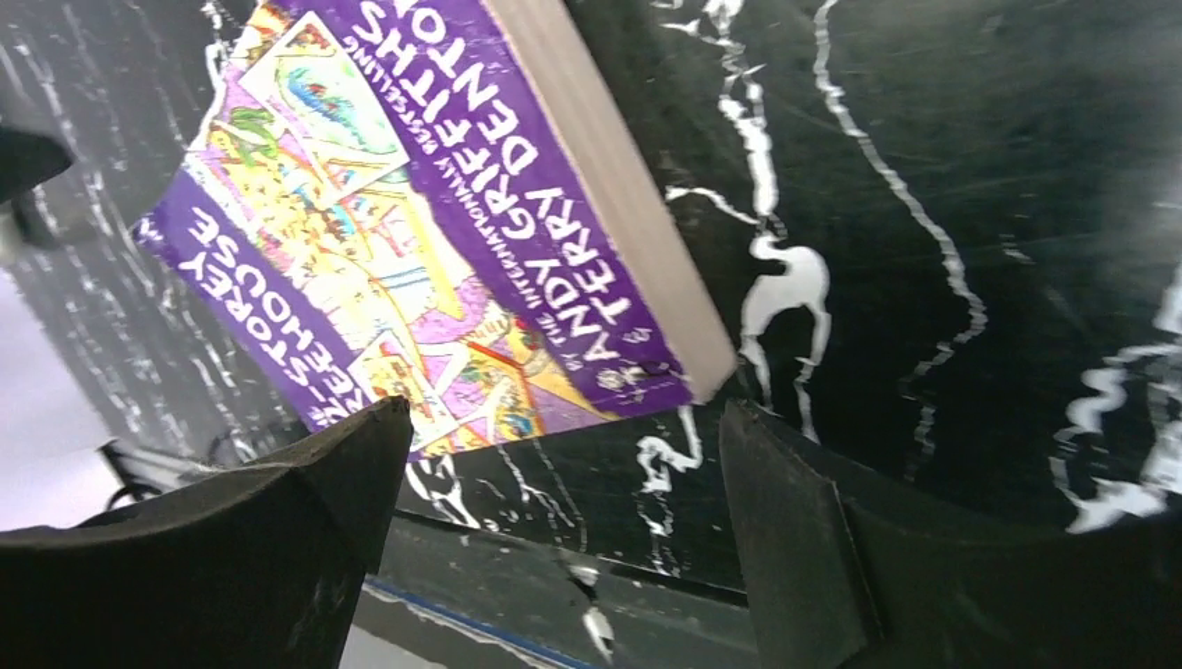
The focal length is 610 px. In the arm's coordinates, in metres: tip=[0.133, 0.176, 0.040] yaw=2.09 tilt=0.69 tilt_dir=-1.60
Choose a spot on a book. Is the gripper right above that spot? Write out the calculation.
Book: at (411, 226)
Where the gripper would land: (584, 392)
Error right in the image ≈ -0.054 m
Error up in the image ≈ 0.034 m
Image right, in the arm's axes = (cos(yaw), sin(yaw)) = (cos(2.09), sin(2.09)) = (-0.496, 0.868)
Image up, in the arm's axes = (-sin(yaw), cos(yaw)) = (-0.868, -0.496)
Move = error right * image right + error up * image up = -0.054 * (-0.496, 0.868) + 0.034 * (-0.868, -0.496) = (-0.003, -0.064) m
Goal = tip + move = (0.133, 0.176) + (-0.003, -0.064) = (0.130, 0.112) m
Length of the move = sqrt((-0.003)^2 + (-0.064)^2) = 0.064 m
Lined up (within 0.02 m)? 0.064 >= 0.02, so no
